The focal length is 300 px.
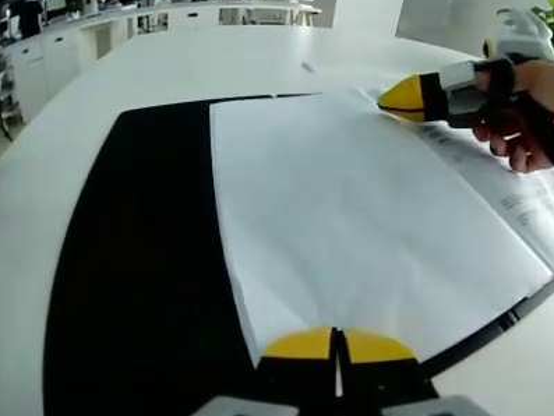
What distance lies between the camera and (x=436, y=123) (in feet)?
0.920

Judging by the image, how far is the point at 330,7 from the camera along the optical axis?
231.8 centimetres

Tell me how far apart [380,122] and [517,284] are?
0.200 m

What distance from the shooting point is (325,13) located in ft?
7.923

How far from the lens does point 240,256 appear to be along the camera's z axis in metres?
0.156

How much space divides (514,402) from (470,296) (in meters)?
0.066

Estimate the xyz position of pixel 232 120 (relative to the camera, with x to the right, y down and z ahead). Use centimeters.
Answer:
(-4.5, -8.3, 27.6)

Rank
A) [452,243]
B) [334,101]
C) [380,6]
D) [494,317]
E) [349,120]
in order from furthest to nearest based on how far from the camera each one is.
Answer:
1. [380,6]
2. [334,101]
3. [349,120]
4. [452,243]
5. [494,317]

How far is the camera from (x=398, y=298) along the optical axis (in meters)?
0.132

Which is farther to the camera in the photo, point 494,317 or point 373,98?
point 373,98

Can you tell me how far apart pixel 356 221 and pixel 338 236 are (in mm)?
17

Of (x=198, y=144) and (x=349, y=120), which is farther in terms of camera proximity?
(x=349, y=120)

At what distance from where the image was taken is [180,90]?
0.351 metres

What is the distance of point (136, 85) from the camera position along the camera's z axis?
37.2 centimetres

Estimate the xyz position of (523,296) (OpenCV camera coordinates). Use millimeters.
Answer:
(139, 55, 120)

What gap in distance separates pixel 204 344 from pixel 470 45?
324.2 cm

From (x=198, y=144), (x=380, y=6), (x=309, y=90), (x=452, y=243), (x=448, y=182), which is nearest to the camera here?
(x=452, y=243)

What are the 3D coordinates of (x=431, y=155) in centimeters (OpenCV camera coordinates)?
(13.2, -4.5, 22.5)

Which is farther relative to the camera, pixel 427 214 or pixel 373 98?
pixel 373 98

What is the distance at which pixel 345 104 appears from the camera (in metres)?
0.304

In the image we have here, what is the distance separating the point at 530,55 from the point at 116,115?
436 mm

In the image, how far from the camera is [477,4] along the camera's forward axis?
1.864 m

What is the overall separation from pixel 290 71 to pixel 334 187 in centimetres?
29.4
